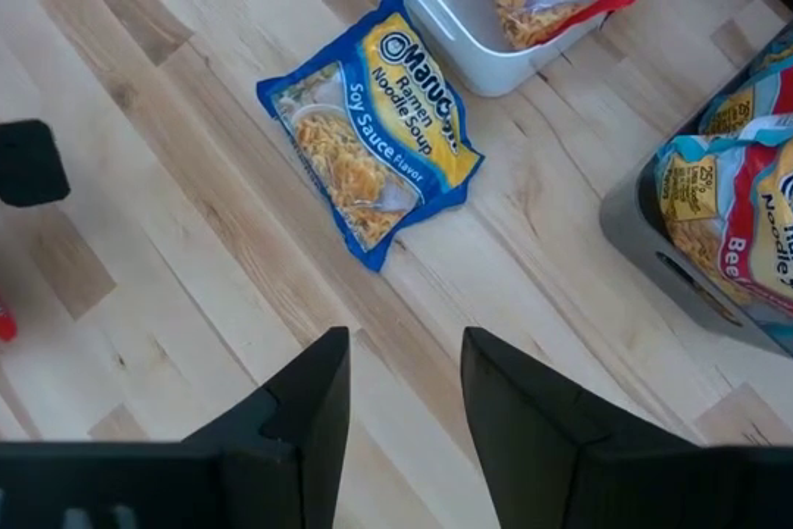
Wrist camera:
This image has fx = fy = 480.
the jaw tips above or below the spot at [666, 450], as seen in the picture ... above
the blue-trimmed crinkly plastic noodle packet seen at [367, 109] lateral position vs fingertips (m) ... left: 0.007
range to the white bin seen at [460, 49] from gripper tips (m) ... 0.242
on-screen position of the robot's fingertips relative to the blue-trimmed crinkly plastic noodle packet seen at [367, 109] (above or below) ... below
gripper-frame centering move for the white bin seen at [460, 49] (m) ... right: 0.050 / up: 0.078
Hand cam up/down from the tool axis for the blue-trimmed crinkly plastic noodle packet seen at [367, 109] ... up
